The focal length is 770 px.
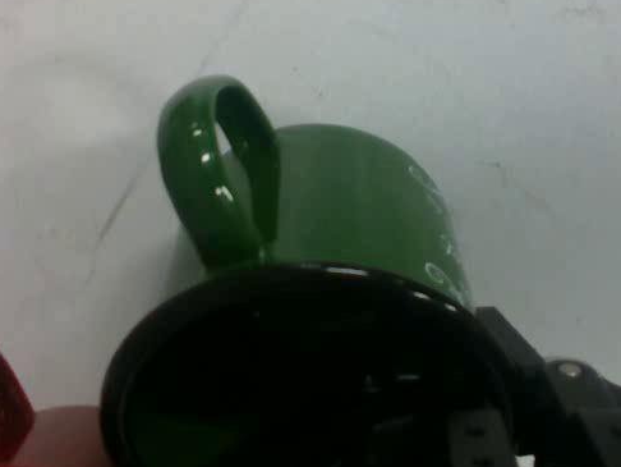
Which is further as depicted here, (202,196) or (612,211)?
(612,211)

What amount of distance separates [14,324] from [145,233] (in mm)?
46

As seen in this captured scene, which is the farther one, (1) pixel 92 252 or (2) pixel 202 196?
(1) pixel 92 252

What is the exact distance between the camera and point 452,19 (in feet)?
0.811

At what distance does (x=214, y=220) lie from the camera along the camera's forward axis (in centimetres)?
13.0

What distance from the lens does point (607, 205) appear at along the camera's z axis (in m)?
0.252

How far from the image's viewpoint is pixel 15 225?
23.7 centimetres

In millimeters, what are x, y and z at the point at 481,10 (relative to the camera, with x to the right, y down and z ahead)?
(55, -72, 248)

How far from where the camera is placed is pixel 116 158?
0.239 m

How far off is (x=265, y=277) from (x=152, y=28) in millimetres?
138

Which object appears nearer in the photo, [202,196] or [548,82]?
[202,196]

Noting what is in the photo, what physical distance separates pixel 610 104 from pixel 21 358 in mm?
202

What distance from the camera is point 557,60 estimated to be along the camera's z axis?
0.250m

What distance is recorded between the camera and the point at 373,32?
245 millimetres

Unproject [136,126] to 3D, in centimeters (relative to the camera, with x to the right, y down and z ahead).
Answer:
(-5.3, -3.3, 23.9)

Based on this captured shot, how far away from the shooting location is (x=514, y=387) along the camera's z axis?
0.142 m

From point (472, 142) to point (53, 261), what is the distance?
5.33 inches

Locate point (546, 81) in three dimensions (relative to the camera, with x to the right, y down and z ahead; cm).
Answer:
(7.7, -5.0, 25.0)

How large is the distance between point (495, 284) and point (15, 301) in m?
0.148

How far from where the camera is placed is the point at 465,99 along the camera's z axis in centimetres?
24.8
